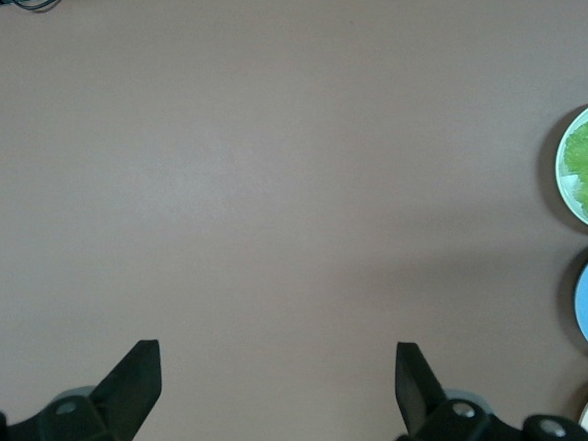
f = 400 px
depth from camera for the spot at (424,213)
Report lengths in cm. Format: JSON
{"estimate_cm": 60.3}

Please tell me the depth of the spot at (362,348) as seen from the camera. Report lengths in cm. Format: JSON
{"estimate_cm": 62.8}

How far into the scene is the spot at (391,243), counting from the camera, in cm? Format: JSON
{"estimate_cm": 61.1}

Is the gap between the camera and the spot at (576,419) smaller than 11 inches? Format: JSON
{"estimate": false}

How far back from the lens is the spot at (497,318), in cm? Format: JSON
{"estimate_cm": 60.5}

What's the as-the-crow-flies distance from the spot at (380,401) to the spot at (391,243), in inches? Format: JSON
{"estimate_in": 9.9}

